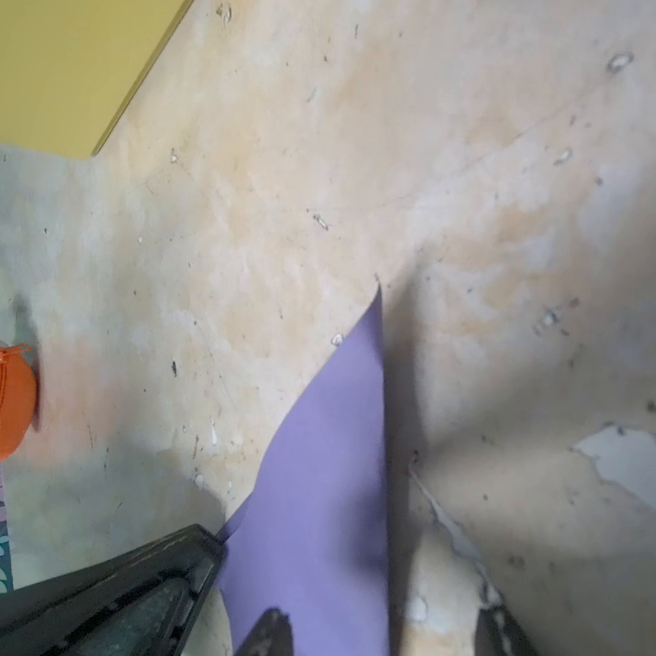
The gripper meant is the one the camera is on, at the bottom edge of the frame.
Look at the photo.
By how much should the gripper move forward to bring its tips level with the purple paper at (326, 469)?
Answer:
Approx. 0.038 m.
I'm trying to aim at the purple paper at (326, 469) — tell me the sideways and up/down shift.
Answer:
Left: 0.013 m and up: 0.010 m.
